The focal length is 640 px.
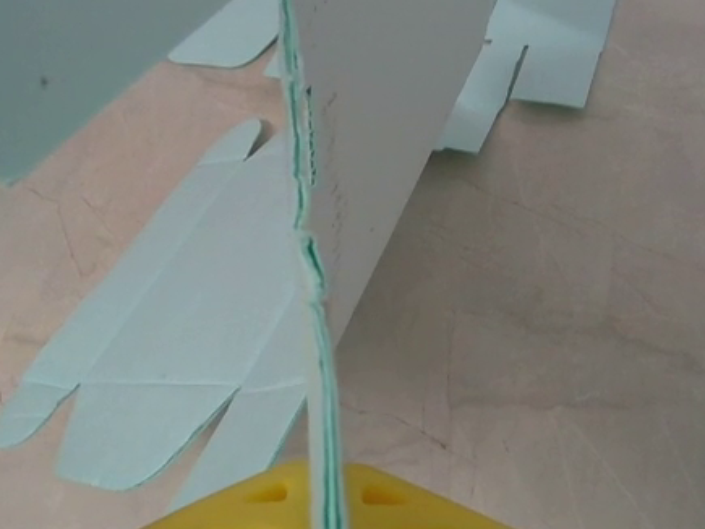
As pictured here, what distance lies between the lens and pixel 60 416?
0.965ft

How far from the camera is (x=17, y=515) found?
0.275m

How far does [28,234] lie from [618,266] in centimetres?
31.2

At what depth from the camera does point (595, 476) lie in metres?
0.235

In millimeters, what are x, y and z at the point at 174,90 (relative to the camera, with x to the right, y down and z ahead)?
(-112, -109, 391)

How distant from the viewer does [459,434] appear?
25.2 centimetres

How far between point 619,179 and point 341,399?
15.9cm

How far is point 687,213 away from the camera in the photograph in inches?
10.88

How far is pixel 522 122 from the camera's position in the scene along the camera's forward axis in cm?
31.8

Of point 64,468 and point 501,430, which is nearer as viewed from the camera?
point 501,430

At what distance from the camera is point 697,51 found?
0.316m

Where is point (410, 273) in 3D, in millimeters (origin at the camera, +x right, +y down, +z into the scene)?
(26, 4, 292)

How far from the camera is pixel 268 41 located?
392 millimetres

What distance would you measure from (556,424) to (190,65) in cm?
30.1

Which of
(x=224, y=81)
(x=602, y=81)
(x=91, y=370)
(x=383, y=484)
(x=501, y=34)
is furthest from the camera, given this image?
(x=224, y=81)

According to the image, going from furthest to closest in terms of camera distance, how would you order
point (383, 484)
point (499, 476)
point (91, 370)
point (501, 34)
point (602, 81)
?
point (501, 34)
point (602, 81)
point (91, 370)
point (499, 476)
point (383, 484)

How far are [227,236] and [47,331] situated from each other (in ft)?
0.352

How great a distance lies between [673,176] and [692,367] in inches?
3.48

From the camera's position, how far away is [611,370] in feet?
0.825

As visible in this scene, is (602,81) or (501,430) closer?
(501,430)

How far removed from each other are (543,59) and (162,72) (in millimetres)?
232

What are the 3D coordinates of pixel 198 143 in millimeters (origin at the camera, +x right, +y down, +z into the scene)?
(-89, -70, 363)

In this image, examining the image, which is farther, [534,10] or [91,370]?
[534,10]
